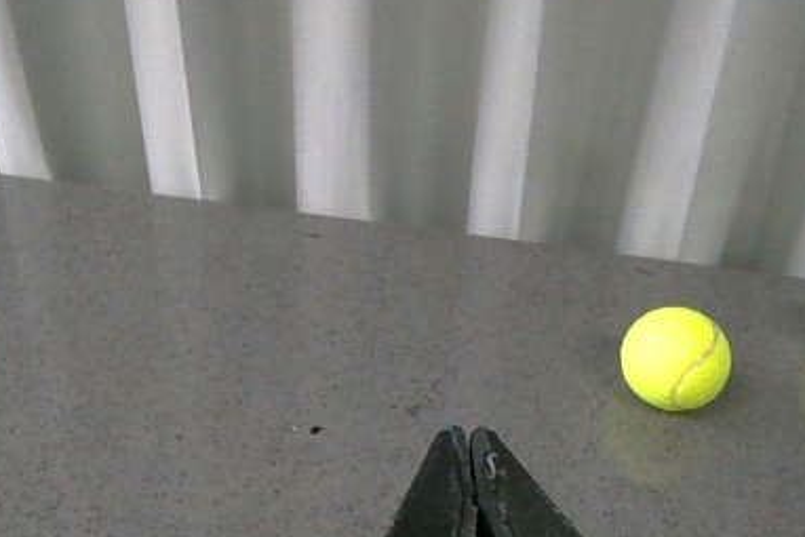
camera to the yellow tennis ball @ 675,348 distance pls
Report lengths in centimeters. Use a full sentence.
The camera depth at the yellow tennis ball @ 675,348 is 51.8 cm.
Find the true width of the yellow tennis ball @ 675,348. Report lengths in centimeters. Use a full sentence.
The width across the yellow tennis ball @ 675,348 works out to 6.6 cm.
